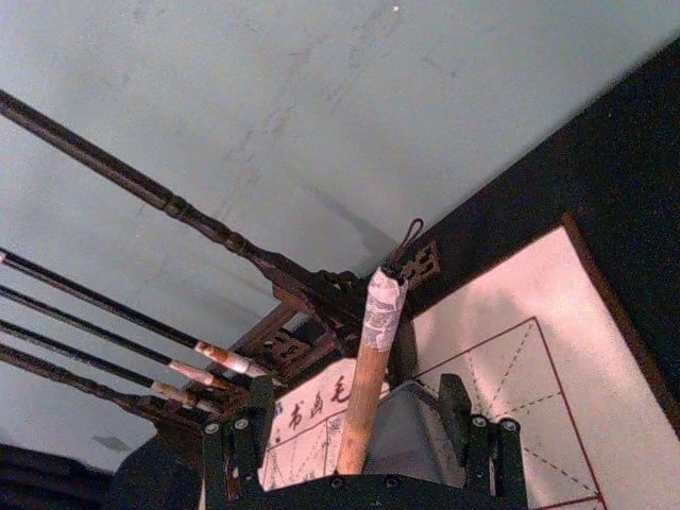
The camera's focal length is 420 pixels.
Checking: how far is the point at <205, 277> from my camera right now? Answer: 47.3 cm
distance from camera to the point at <660, 158>? Answer: 24.5 cm
Can you tell me whether the point at <623, 424> or the point at <441, 201> is closer to the camera? Answer: The point at <623, 424>
Camera-to-point at <131, 326> range? Answer: 54.1 cm
What depth does the camera see the point at <129, 152> at? Answer: 36.0 cm
Depth of the point at <598, 367> from the viewer? Answer: 21.2 cm
